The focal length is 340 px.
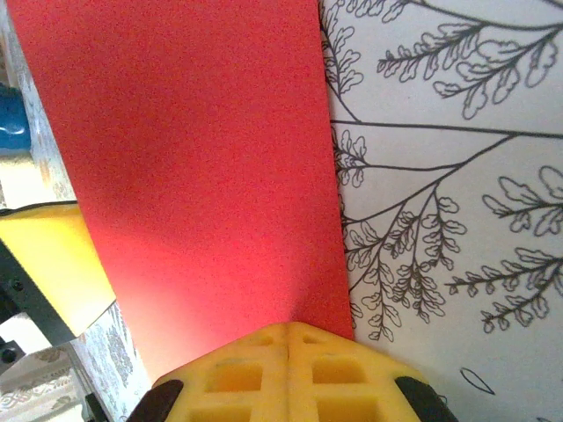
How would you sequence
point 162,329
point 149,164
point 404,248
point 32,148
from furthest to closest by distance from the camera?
point 32,148 → point 162,329 → point 149,164 → point 404,248

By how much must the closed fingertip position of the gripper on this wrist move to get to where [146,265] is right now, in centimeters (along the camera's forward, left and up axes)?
(3.1, 5.1, 1.6)

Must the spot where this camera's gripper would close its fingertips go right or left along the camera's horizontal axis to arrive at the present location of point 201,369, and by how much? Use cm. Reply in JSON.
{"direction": "left", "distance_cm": 1.8}

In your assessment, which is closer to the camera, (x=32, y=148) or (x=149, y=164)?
(x=149, y=164)

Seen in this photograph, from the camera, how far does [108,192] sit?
4.82 inches

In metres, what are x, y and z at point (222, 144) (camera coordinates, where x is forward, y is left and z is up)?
(0.089, 0.016, 0.017)

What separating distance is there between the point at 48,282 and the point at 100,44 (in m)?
0.096

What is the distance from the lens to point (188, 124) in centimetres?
9.3

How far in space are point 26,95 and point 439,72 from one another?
0.479 metres

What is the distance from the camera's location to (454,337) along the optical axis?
6.1 cm

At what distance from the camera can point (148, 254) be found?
0.398ft

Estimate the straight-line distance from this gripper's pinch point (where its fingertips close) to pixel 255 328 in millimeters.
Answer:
13

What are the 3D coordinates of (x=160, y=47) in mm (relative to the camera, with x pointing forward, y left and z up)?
(91, 33, 44)

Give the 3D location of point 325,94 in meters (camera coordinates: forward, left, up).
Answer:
(0.071, -0.009, 0.024)

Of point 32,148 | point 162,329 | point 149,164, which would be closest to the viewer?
point 149,164

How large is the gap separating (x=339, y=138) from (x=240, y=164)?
0.028m

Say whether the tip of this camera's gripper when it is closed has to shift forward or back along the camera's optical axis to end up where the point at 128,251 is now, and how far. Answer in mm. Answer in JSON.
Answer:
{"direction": "forward", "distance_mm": 33}

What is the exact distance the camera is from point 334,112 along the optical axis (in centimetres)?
7.2

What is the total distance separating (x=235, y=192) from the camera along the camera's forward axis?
9.1 cm

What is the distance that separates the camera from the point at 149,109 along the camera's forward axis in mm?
100

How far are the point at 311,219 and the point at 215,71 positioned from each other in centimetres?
4.3

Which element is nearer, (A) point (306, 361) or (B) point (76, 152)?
(A) point (306, 361)

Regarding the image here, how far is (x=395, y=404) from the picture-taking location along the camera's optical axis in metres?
0.056

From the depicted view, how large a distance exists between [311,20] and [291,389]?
0.071 m

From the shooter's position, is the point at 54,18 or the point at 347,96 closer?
the point at 347,96

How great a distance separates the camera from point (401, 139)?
0.062 m

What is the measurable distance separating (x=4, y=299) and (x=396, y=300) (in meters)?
0.161
